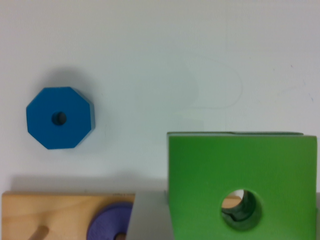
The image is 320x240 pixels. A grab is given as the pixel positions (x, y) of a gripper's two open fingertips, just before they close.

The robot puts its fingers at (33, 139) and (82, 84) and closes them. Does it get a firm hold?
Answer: Yes

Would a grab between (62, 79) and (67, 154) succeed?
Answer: Yes

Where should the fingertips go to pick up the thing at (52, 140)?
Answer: [[57, 79], [70, 154]]

